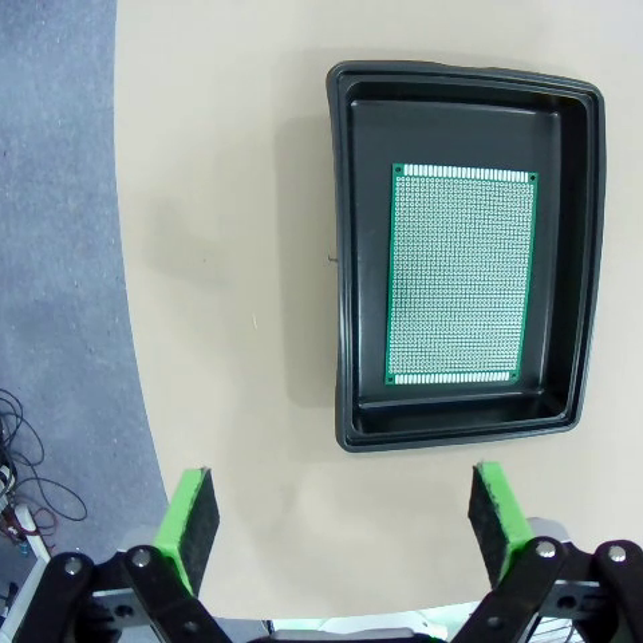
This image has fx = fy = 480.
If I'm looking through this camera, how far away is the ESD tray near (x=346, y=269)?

21.4 centimeters

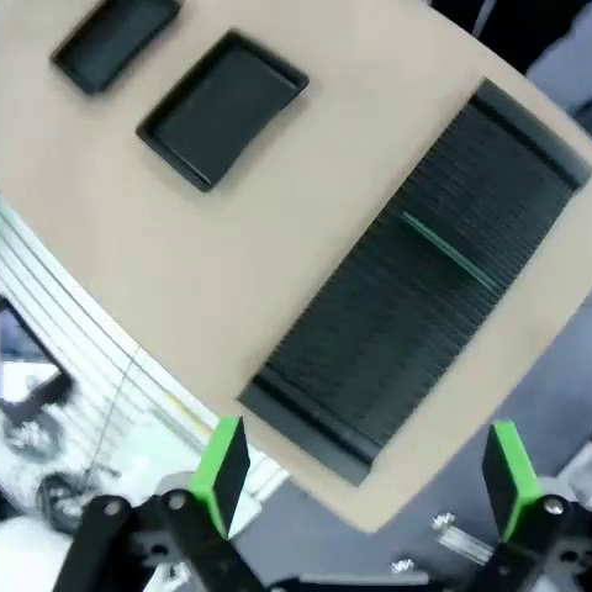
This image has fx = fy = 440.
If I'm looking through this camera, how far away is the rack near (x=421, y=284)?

50.7 centimeters

